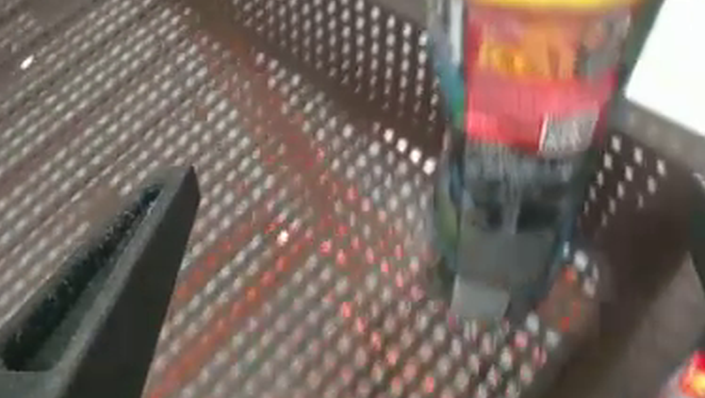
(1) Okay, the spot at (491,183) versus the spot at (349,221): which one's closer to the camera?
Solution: spot at (491,183)
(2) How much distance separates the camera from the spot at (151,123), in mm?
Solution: 432
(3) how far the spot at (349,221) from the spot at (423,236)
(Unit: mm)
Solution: 45
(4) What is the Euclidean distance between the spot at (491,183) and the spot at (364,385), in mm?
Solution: 159
